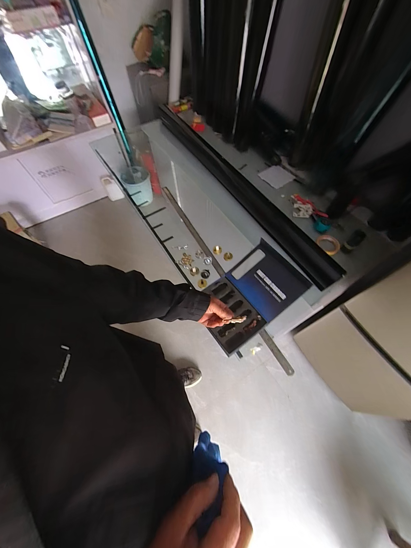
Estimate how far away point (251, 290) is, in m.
0.721
